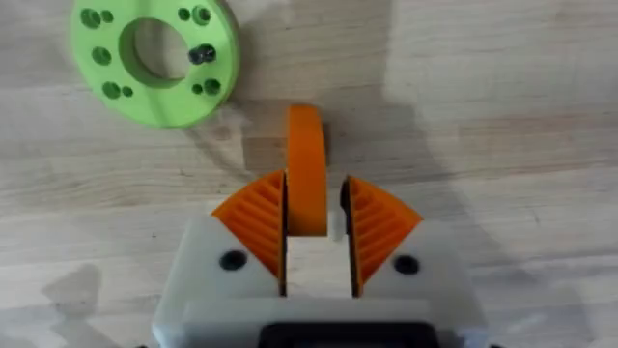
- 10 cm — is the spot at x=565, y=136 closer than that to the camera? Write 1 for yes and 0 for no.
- 0
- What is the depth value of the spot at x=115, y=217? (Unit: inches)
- 10.4 in.
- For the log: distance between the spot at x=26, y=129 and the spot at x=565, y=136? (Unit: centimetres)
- 36.9 cm.
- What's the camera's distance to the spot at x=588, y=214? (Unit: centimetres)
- 28.5 cm.
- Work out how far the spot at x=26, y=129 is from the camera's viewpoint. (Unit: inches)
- 9.1 in.
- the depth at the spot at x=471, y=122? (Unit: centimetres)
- 24.4 cm.
